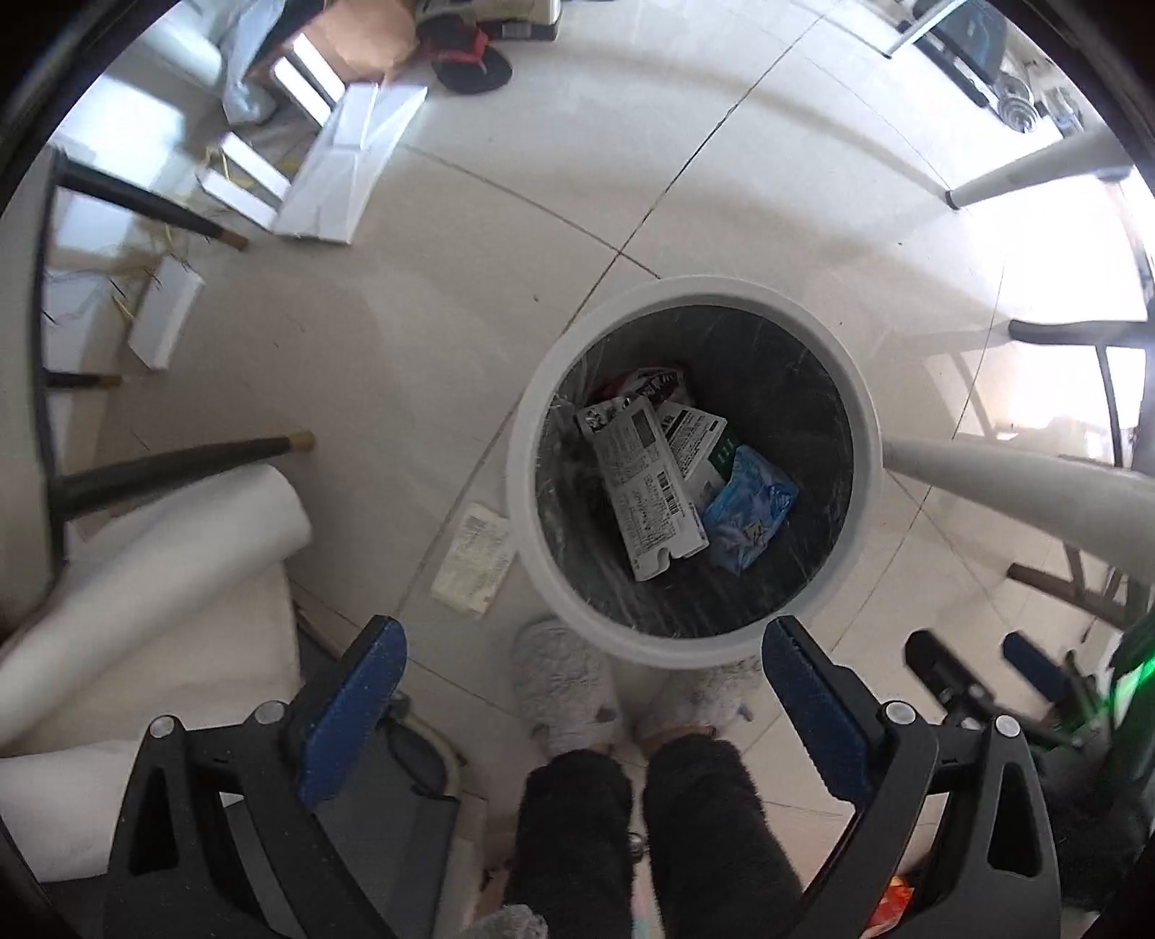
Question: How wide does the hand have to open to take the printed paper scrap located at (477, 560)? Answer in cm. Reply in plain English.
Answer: Side to side, the width of the printed paper scrap located at (477, 560) is about 8.1 centimetres.

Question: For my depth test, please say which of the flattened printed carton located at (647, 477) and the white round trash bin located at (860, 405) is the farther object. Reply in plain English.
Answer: For the flattened printed carton located at (647, 477) versus the white round trash bin located at (860, 405), the deeper object is the flattened printed carton.

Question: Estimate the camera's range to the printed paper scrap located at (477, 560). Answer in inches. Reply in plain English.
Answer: Looking through the camera, the printed paper scrap located at (477, 560) is about 21.1 inches away.

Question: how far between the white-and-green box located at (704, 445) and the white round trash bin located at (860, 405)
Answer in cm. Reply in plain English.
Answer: A straight line from the white-and-green box located at (704, 445) to the white round trash bin located at (860, 405) would be 14.1 centimetres long.

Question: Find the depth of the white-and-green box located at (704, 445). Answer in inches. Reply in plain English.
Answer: From the lens, the white-and-green box located at (704, 445) is about 14.3 inches away.

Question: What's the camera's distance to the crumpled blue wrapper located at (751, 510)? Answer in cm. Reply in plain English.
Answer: The crumpled blue wrapper located at (751, 510) lies at roughly 35.5 centimetres from the camera.

